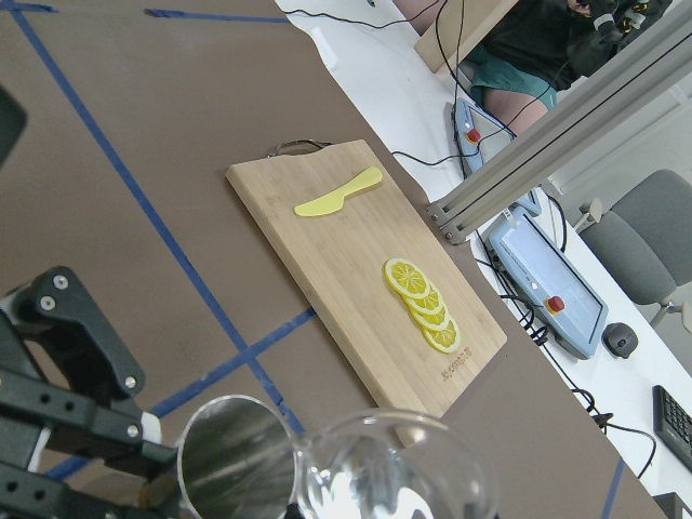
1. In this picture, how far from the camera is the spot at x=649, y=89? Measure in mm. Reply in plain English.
In camera coordinates, the spot at x=649, y=89 has a depth of 515 millimetres.
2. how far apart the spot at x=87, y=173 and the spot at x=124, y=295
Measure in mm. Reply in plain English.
The 3D distance between the spot at x=87, y=173 and the spot at x=124, y=295 comes to 119 millimetres.
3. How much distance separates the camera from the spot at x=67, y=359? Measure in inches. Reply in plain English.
The distance between the lens and the spot at x=67, y=359 is 8.4 inches.
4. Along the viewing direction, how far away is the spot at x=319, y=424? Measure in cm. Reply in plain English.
The depth of the spot at x=319, y=424 is 43.6 centimetres.
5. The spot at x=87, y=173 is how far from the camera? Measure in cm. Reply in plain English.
Along the camera's viewing axis, the spot at x=87, y=173 is 43.0 centimetres out.
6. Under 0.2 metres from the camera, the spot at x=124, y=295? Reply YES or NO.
NO
